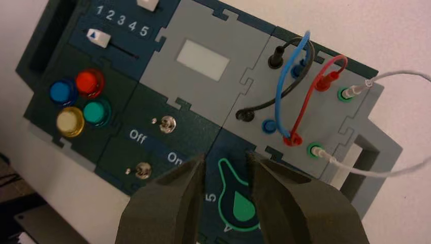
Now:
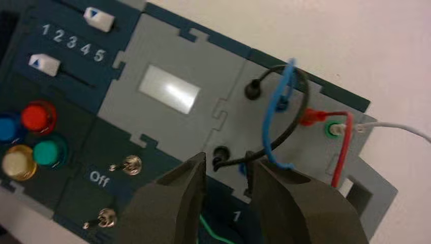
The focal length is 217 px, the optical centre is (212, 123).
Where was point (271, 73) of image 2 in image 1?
[289, 46]
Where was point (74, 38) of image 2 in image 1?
[123, 17]
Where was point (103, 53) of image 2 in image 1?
[147, 29]
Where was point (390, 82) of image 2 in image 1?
[398, 67]
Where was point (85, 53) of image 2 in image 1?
[132, 29]
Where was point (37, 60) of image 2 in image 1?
[93, 33]
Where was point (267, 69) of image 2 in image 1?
[286, 42]
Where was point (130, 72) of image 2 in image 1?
[170, 46]
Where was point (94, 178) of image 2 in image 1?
[133, 136]
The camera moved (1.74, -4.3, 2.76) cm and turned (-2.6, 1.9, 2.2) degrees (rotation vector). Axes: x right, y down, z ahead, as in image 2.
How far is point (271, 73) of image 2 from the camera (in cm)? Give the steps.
In image 1: (289, 46)
Lens distortion: small
With the camera's turn undone = (289, 46) rotated by (2.6, -1.9, -2.2) degrees = (279, 33)
Shift in y = 33 - 73 = -40 px
Pixels from centre = 33 - 123 = -90 px
Depth = (focal length * move down - pixels from centre * move ahead) / shift = (217 * (-4.3) - (-90) * 2.76) / (-40) = (-933.1 - (-248.4)) / (-40) = -684.7 / (-40) = 17.1 cm
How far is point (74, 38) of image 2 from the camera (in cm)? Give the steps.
In image 1: (123, 17)
Lens distortion: small
With the camera's turn undone = (123, 17) rotated by (2.6, -1.9, -2.2) degrees = (108, 7)
Shift in x = 108 - 74 = 34 px
Pixels from centre = 108 - 212 = -104 px
Depth = (focal length * move right - pixels from centre * move ahead) / shift = (217 * 1.74 - (-104) * 2.76) / 34 = (377.58 - (-287.04)) / 34 = 664.62 / 34 = 19.5 cm
